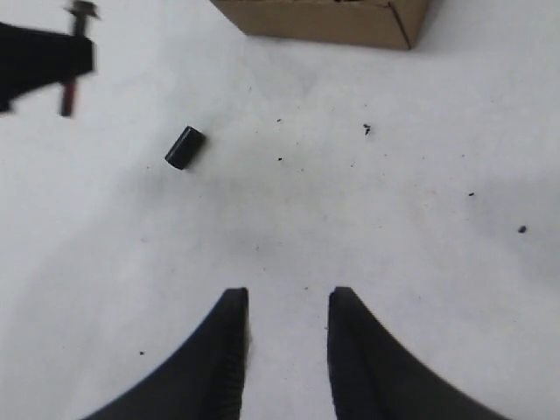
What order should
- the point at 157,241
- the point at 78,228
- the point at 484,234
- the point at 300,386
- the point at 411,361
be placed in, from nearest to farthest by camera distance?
1. the point at 411,361
2. the point at 484,234
3. the point at 300,386
4. the point at 157,241
5. the point at 78,228

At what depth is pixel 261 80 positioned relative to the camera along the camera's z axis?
350 millimetres

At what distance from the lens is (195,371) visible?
0.237ft

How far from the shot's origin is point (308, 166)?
0.312 meters

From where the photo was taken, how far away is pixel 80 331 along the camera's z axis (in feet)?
1.229

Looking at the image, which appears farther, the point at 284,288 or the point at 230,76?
the point at 230,76

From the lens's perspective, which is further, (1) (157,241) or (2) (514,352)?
(1) (157,241)

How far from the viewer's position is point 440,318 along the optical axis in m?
0.249

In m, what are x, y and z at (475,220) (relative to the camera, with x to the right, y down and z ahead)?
(0.113, 0.017, 0.253)

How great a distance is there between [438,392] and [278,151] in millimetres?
268

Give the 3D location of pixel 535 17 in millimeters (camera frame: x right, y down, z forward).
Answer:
(156, -108, 266)

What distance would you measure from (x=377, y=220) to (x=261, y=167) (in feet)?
0.331

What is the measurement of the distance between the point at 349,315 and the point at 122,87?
39.7 cm

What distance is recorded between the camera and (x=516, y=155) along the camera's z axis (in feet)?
0.826

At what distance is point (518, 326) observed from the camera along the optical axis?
23.1 cm

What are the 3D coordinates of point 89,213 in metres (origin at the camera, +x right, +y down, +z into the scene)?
(-0.183, 0.021, 0.405)

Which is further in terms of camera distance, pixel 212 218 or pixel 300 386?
pixel 212 218

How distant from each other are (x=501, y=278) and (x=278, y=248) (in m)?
0.142

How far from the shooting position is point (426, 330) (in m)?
0.251

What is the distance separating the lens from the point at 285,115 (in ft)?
1.089

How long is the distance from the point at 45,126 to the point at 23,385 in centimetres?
26.0

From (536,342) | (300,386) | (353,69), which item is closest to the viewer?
(536,342)

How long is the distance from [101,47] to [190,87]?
0.143m
